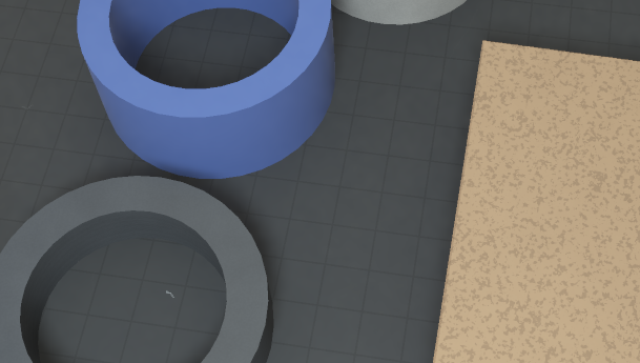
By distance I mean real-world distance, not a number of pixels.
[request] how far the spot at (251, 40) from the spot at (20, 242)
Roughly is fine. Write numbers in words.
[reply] One hundred thirty-eight millimetres
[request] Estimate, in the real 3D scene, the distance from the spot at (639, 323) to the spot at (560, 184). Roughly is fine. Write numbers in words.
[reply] Fifty-nine millimetres
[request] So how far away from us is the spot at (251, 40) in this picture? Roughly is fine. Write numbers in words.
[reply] Four hundred eighty-five millimetres
